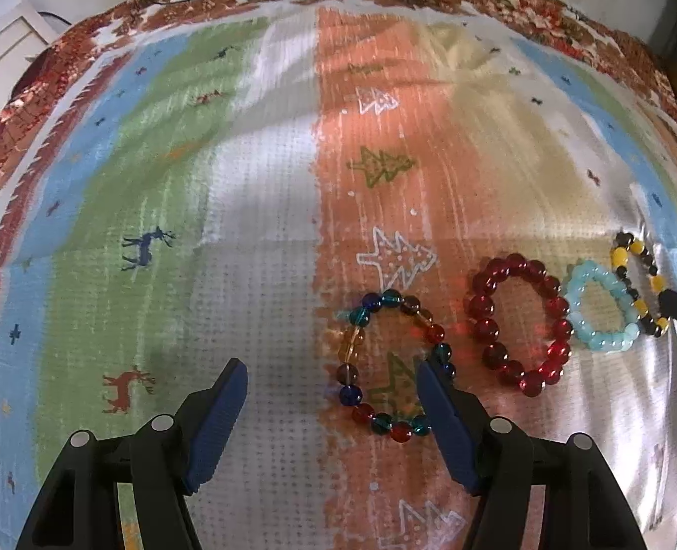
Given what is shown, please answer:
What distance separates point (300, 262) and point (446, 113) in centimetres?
17.6

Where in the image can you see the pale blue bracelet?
[600,316]

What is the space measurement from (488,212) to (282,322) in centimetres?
13.5

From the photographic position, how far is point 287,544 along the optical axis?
3.60 inches

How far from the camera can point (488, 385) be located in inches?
5.02

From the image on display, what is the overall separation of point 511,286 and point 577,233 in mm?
80

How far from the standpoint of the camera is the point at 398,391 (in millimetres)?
127

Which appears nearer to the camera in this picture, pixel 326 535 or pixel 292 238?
pixel 326 535

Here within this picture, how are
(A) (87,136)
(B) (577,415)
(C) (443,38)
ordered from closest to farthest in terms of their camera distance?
(B) (577,415) → (A) (87,136) → (C) (443,38)

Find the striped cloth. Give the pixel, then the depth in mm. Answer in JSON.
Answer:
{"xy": [251, 257], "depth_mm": 153}

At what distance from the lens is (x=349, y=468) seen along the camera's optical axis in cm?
11.0

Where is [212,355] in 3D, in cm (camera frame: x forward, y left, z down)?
(13.0, 5.8, 3.7)

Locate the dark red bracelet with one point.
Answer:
(517,325)

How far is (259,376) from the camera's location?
0.417 feet

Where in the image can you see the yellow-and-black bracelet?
(638,283)

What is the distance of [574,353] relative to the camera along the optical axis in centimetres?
13.2

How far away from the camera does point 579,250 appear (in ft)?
0.52

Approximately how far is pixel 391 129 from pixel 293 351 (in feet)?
0.54

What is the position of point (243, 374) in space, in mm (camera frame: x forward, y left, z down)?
(109, 36, 38)

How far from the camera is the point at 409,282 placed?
151 millimetres

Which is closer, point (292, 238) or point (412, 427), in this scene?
point (412, 427)

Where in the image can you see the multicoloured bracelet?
(393, 364)
